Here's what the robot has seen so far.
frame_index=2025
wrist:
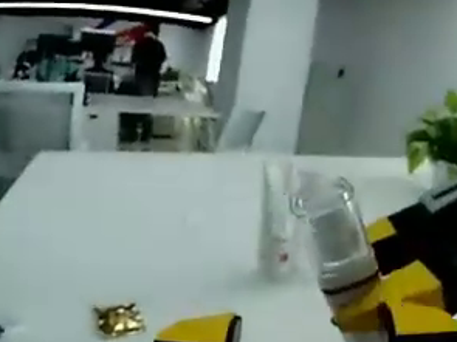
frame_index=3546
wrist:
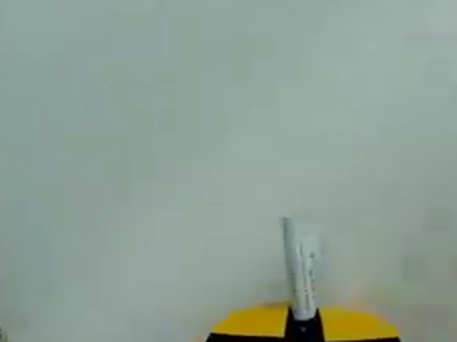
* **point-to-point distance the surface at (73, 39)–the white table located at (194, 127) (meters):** 0.12
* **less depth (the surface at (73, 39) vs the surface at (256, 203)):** surface at (256, 203)
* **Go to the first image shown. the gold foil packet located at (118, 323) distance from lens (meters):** 0.37
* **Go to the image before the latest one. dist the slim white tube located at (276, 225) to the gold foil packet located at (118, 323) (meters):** 0.26
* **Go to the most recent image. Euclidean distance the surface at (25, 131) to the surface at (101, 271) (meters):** 0.11
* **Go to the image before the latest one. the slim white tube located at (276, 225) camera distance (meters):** 0.47
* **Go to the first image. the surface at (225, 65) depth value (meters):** 3.13
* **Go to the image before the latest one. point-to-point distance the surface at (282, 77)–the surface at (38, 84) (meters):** 2.40
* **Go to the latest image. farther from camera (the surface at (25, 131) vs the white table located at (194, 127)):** surface at (25, 131)
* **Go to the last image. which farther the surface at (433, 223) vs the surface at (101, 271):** surface at (101, 271)
